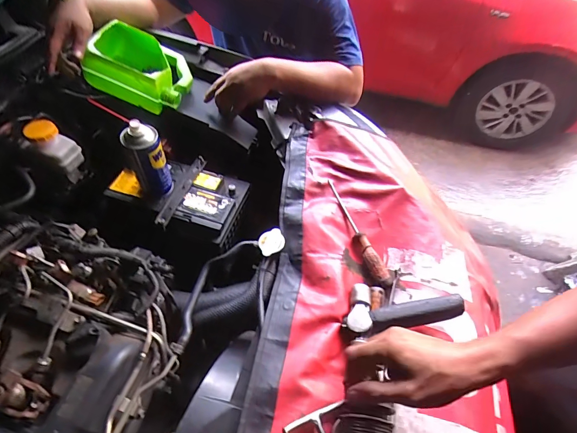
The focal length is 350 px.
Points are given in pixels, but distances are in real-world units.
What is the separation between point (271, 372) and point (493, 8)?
254.2 cm

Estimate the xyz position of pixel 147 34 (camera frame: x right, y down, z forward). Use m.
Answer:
(-0.299, -0.385, 0.755)

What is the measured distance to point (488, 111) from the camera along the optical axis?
7.613 feet

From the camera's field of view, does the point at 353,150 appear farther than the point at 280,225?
Yes

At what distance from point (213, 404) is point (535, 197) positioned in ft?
8.02

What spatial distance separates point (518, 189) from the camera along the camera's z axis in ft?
7.29

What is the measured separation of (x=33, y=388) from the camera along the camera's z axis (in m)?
0.49

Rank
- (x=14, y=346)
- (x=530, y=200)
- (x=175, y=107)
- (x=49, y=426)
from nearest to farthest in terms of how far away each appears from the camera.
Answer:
(x=49, y=426)
(x=14, y=346)
(x=175, y=107)
(x=530, y=200)

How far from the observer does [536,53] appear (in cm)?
224.4

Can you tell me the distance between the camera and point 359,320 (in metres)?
0.53

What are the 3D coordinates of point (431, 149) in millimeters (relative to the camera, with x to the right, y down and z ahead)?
(1003, -467, 2437)

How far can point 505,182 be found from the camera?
2.25 meters

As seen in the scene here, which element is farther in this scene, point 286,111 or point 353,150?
point 286,111

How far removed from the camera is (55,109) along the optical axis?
0.88 metres

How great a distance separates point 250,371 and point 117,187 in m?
0.47

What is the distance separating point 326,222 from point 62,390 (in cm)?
46.7

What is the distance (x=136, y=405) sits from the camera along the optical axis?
504 millimetres

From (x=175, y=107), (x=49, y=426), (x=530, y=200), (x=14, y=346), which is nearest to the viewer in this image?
(x=49, y=426)

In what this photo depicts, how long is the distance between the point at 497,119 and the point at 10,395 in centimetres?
274.7

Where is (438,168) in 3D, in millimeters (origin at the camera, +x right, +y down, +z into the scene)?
(986, -314, 2282)

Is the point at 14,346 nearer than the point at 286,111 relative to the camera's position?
Yes

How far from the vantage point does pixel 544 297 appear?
1.65m

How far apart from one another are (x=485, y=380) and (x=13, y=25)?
106.4 cm
